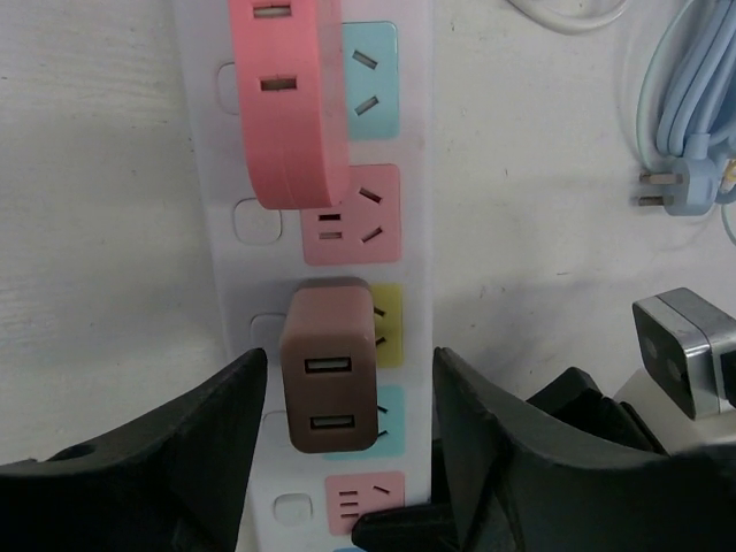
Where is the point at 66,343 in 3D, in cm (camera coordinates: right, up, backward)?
(-11.5, -2.4, -16.5)

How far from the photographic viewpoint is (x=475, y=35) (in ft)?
0.677

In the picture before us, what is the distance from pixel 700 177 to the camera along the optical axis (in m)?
0.260

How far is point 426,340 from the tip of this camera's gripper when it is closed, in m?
0.029

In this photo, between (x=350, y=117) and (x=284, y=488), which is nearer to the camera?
(x=350, y=117)

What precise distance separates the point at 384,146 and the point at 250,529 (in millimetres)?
199

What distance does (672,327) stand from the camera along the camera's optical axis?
0.579 ft

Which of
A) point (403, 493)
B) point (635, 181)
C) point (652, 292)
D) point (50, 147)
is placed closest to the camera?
point (50, 147)

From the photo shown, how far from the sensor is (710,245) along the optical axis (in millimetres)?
345

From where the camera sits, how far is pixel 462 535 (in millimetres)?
104

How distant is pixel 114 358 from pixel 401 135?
0.138 m

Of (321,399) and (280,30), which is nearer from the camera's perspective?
(280,30)

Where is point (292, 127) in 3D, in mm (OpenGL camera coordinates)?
(-19, 35, -102)

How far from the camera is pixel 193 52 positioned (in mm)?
130

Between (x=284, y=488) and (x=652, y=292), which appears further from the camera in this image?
(x=652, y=292)

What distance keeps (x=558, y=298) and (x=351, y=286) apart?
0.182 metres

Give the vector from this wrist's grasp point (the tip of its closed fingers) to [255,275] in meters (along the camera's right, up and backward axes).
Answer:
(-0.032, 0.026, -0.002)

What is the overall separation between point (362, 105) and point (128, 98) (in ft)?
0.276

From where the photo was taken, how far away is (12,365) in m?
0.158

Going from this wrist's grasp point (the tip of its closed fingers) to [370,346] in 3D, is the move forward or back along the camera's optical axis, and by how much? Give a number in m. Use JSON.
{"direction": "back", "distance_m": 0.024}

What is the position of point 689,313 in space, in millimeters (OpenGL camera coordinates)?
(127, -14, -180)

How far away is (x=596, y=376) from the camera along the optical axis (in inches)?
12.74

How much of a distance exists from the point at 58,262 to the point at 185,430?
0.112 meters

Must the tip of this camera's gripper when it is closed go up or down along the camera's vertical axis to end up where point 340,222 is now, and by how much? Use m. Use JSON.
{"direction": "up", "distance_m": 0.043}

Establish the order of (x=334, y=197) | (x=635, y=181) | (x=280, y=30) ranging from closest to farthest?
1. (x=280, y=30)
2. (x=334, y=197)
3. (x=635, y=181)

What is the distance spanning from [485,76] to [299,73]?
148 mm

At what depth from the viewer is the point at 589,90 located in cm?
24.7
